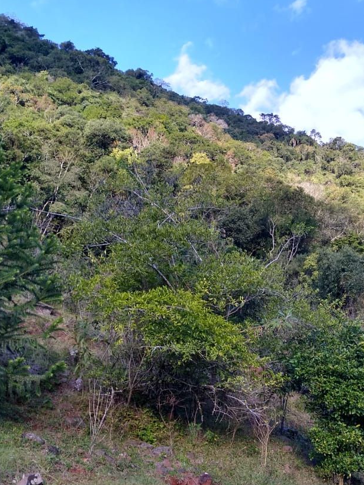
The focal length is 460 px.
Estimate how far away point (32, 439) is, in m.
7.383
